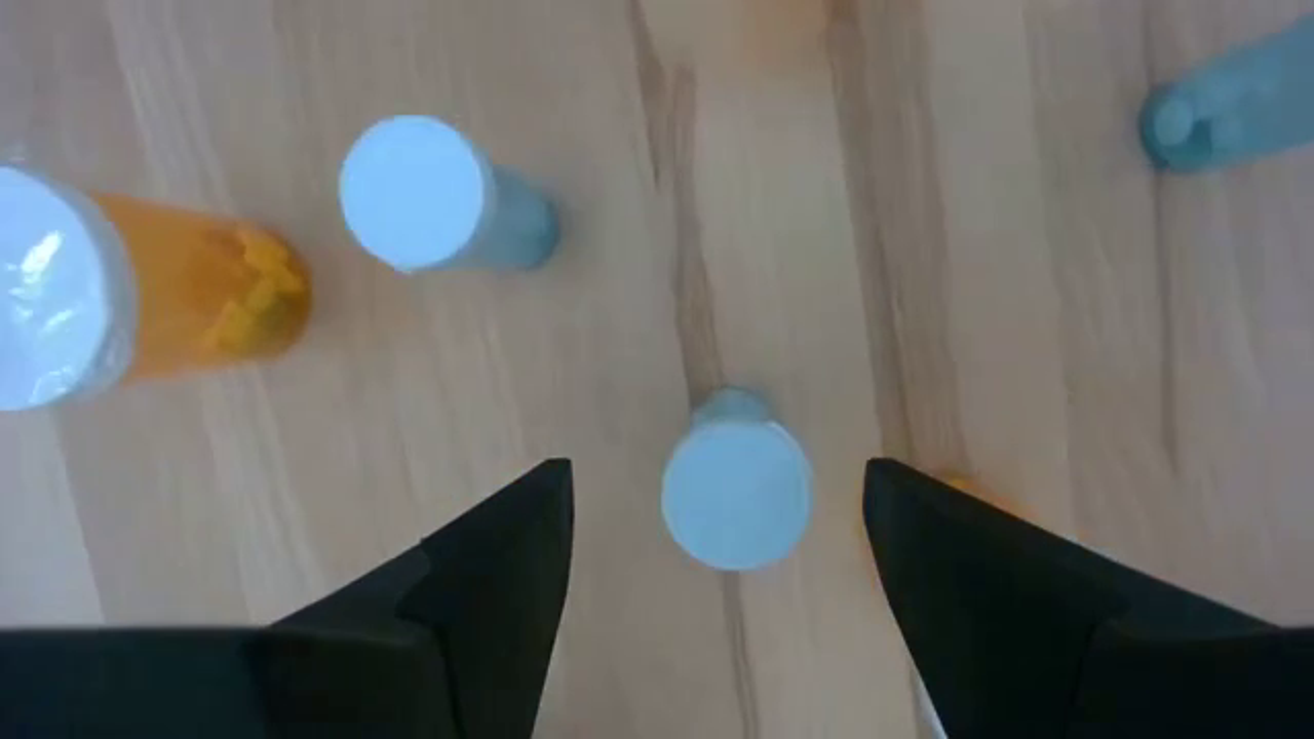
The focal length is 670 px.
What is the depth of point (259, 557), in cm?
19.3
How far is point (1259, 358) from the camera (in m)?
0.16
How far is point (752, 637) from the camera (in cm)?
18.2
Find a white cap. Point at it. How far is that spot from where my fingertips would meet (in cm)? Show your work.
Where the fingertips would meet: at (723, 491), depth ≈ 11.0 cm
White cap: at (66, 276), depth ≈ 11.7 cm
Ahead = object depth − fingertip depth = 11.7 − 11.0 = 0.7 cm
Right of the fingertips ≈ -11.6 cm
Down from the fingertips ≈ -3.7 cm
Total distance = √(ahead² + right² + down²) = √(0.7² + (-11.6)² + (-3.7)²) = 12.2 cm
